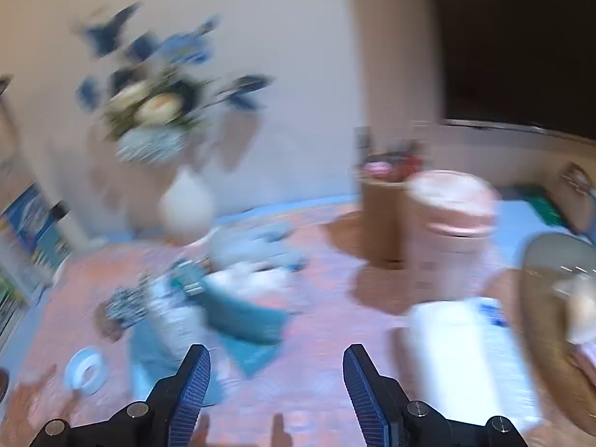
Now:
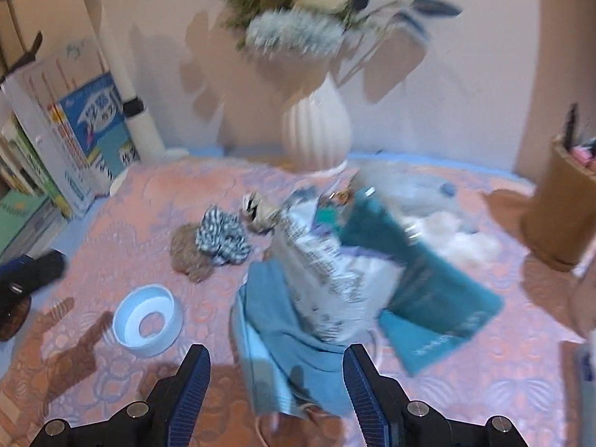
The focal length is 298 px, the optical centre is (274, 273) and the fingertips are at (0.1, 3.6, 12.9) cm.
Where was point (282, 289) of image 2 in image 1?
[151, 335]
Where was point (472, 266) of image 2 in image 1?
[270, 293]
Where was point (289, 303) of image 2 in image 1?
[156, 342]
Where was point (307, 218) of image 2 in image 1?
[161, 288]
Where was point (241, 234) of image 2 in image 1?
[140, 302]
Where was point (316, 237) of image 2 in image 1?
[162, 299]
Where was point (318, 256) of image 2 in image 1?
[159, 312]
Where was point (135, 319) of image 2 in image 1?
[79, 372]
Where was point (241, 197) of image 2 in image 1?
[137, 275]
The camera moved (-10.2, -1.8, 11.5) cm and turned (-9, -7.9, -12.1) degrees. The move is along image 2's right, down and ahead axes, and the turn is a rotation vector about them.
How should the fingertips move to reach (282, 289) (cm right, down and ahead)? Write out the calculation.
In image 1: (151, 335)
Lens distortion: too large to triangulate
Estimated depth ≈ 20.4 cm
Right of the camera = (x - centre x) · depth / focal length = (282 - 274) · 20.4 / 298 = 0.5 cm
Down from the camera = (y - centre y) · depth / focal length = (289 - 273) · 20.4 / 298 = 1.1 cm
From the fingertips = (right, down, depth) - fingertips = (0.5, 1.1, 20.4) - (0.1, 3.6, 12.9) = (0.4, -2.5, 7.5) cm
Between the fingers? no
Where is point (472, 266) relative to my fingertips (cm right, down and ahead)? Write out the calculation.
In image 1: (270, 293)
Lens distortion: too large to triangulate
Estimated depth ≈ 17.3 cm
Right of the camera ≈ 13.7 cm
Down from the camera ≈ -0.5 cm
From the fingertips = (right, down, depth) - fingertips = (13.7, -0.5, 17.3) - (0.1, 3.6, 12.9) = (13.6, -4.1, 4.4) cm
Between the fingers? no
